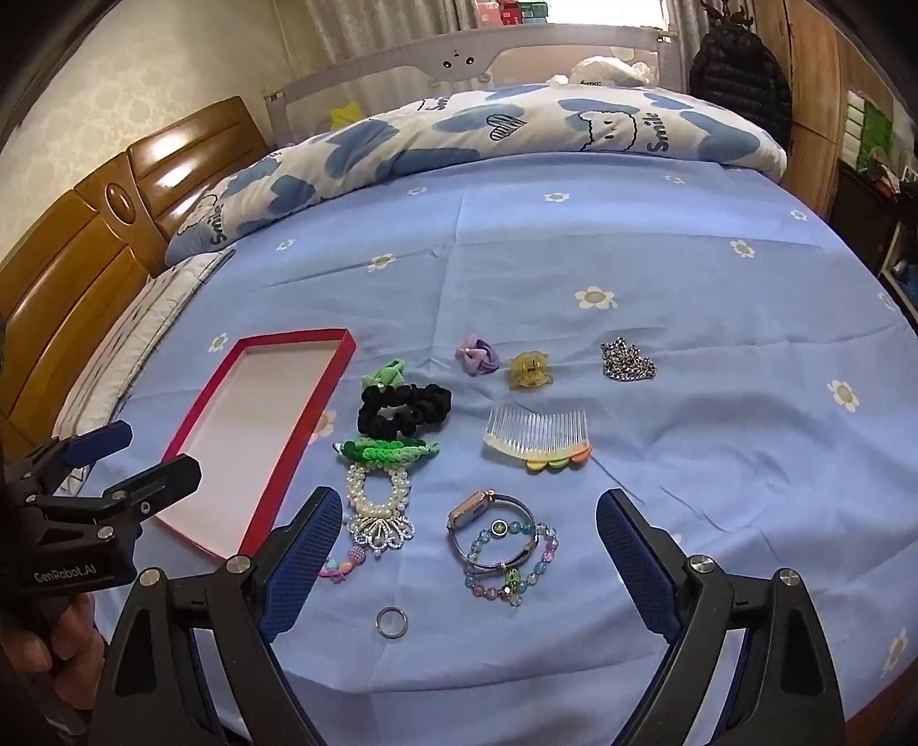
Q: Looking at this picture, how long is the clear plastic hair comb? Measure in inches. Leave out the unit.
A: 3.3
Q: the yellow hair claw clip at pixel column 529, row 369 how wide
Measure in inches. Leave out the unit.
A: 1.4
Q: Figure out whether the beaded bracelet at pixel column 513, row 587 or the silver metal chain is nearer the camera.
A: beaded bracelet
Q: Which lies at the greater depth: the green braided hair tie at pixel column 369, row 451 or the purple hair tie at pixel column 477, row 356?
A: purple hair tie
